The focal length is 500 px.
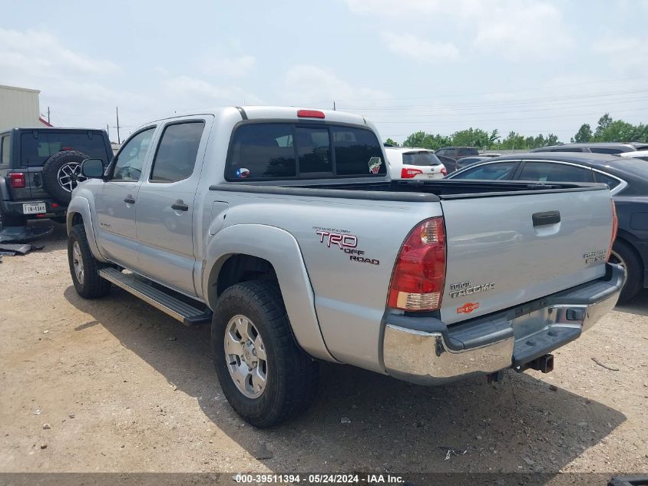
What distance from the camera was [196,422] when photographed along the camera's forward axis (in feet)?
10.8

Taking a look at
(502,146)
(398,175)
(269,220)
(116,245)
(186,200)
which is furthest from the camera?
(502,146)

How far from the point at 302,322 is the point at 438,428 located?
1.23 m

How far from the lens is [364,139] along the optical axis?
14.9 ft

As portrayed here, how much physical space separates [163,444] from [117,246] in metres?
2.33

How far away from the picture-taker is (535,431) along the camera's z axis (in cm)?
317

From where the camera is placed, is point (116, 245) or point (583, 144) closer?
point (116, 245)

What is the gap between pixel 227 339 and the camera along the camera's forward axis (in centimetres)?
332

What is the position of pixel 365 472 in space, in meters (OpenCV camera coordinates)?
(0.23, 1.26, 2.78)

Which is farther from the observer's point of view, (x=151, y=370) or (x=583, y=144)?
(x=583, y=144)

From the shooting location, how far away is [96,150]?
9614mm

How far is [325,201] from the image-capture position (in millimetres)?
2691

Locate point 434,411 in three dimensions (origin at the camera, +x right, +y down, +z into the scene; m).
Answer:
(0.75, 1.14, 3.42)

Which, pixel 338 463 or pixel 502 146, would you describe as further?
pixel 502 146

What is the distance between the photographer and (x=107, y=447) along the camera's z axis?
303 centimetres

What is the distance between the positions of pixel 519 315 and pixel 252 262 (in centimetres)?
165

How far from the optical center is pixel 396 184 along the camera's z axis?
4606mm

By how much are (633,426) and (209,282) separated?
116 inches

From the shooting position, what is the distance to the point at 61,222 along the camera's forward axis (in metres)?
9.75

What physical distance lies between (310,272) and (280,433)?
1.14 meters

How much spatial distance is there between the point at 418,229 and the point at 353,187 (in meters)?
2.06

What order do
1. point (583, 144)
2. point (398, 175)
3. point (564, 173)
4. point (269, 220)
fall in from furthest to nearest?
point (398, 175)
point (583, 144)
point (564, 173)
point (269, 220)

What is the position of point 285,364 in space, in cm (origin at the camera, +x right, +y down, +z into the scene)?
(-22, 69, 286)
